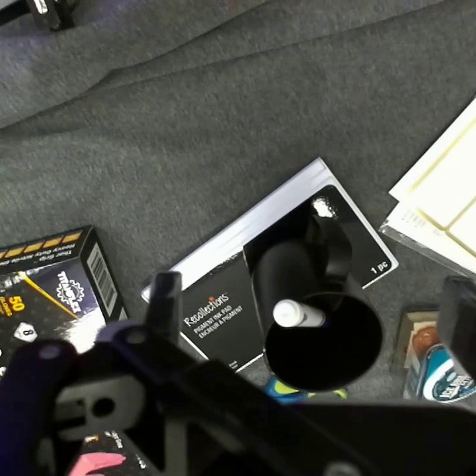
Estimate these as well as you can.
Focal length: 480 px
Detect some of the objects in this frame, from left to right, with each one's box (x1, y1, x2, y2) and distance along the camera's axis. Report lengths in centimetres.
1. black mug: [253, 238, 383, 392]; 37.0 cm
2. white marker: [273, 299, 325, 328]; 29.0 cm

